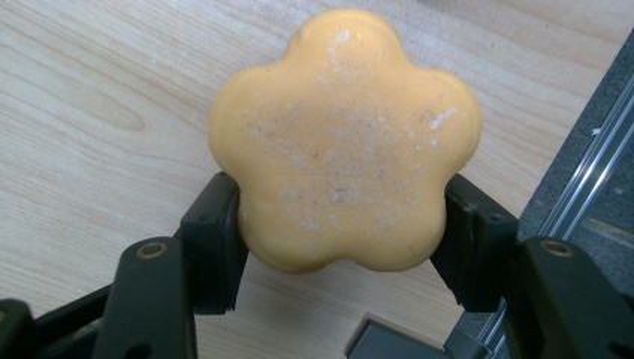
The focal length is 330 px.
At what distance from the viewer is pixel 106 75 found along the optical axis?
0.116 meters

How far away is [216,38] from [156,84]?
27mm

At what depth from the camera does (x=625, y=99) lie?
837mm

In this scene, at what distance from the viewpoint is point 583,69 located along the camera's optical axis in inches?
4.88

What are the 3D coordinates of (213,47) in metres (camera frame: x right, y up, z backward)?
(-0.037, 0.047, -0.115)

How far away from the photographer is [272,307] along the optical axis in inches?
5.46

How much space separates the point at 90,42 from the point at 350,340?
155mm

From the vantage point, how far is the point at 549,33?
4.74 inches

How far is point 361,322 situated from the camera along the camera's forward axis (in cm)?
14.2

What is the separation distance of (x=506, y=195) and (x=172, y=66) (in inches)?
5.47

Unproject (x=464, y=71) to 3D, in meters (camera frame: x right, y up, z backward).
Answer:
(0.056, 0.041, -0.122)

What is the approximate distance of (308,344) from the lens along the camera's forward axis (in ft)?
0.470

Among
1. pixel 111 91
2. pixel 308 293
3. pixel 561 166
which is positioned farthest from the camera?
pixel 561 166

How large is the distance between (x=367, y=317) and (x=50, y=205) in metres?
0.136

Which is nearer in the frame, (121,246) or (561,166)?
(121,246)

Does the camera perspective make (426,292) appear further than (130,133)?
Yes

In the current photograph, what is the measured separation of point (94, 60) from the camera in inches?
4.52
